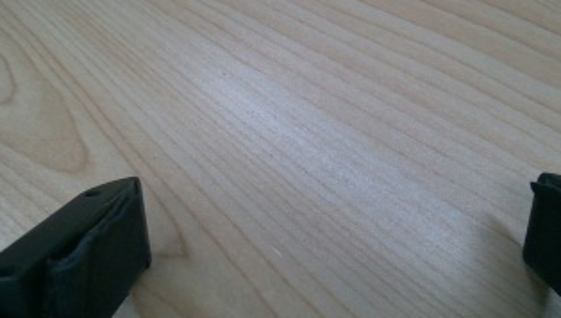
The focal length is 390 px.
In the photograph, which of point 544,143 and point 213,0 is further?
point 213,0

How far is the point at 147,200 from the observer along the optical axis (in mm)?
108

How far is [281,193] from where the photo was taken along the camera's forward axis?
0.107m

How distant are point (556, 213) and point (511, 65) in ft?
0.221

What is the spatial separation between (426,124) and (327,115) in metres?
0.029

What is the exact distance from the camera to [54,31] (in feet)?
0.452

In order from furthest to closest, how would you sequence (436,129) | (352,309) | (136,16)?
(136,16), (436,129), (352,309)

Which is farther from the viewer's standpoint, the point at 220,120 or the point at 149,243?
the point at 220,120

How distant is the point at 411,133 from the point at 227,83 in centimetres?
5.9

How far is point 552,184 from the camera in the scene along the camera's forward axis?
74 mm

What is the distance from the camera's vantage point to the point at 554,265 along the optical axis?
7.4 cm

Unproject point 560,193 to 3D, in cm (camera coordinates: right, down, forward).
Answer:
(5.4, 0.7, 7.2)

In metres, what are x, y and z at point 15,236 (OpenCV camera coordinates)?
(-0.070, 0.020, 0.105)

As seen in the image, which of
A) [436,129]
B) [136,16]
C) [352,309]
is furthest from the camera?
[136,16]

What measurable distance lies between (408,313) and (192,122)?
3.13 inches

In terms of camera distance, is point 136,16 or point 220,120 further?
point 136,16

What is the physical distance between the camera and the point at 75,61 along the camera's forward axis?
0.431 ft

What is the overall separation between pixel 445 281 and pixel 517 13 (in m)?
0.099

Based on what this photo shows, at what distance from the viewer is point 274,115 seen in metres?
0.118

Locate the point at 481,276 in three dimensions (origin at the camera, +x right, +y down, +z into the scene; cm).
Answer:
(5.0, 2.9, 9.4)

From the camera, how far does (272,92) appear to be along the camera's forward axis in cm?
12.2

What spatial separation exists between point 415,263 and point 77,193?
0.092 metres

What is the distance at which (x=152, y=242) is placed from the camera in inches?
4.05
